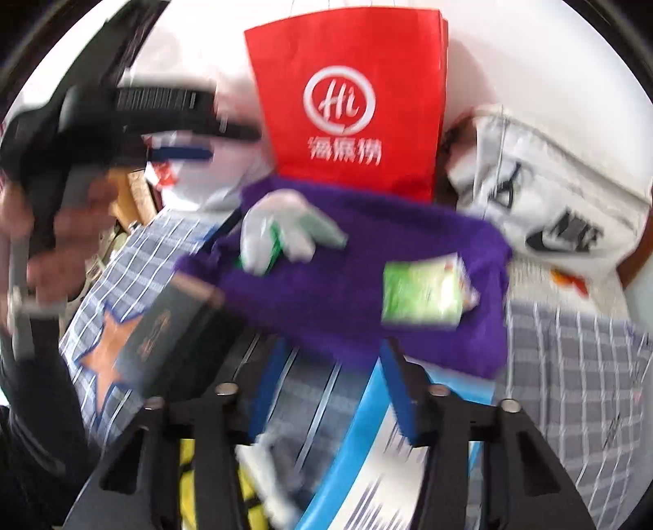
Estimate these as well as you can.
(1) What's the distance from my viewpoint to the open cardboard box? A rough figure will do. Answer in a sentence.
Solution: I can't spot any open cardboard box.
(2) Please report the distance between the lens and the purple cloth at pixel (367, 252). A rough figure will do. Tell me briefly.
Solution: Roughly 29 cm.
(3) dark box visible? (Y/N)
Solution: Y
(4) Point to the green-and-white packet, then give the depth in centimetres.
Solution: (419, 292), 22 cm
